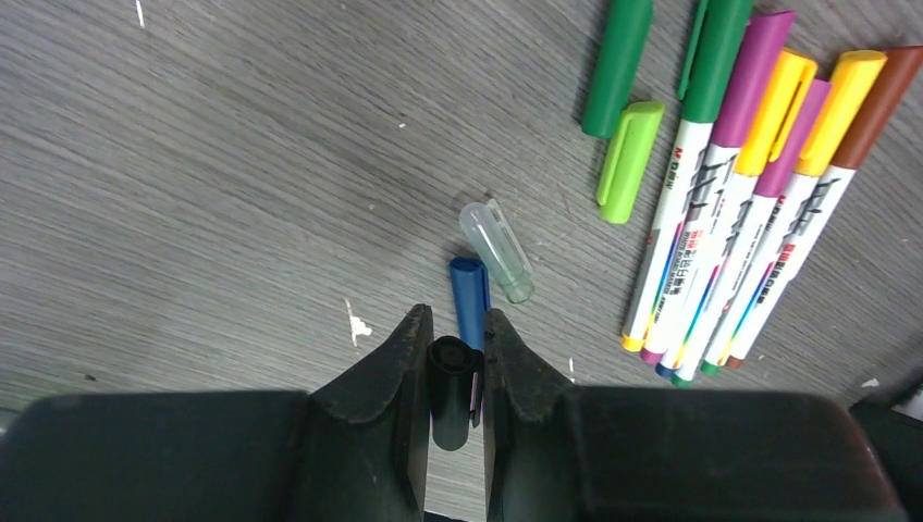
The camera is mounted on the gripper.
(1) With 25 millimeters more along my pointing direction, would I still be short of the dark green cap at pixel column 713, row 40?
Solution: yes
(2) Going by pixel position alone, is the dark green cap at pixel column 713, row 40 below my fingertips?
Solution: No.
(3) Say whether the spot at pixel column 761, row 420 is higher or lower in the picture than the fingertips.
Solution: In the picture, the spot at pixel column 761, row 420 appears lower than the fingertips.
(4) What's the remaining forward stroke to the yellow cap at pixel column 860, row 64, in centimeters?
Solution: Still 6.3 centimeters.
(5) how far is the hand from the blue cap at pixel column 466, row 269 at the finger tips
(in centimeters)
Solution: The fingertips are 2.8 centimeters from the blue cap at pixel column 466, row 269.
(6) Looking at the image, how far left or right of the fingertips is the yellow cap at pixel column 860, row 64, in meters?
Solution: It's 0.131 meters to the right.
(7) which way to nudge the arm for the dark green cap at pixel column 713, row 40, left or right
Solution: My answer: right.
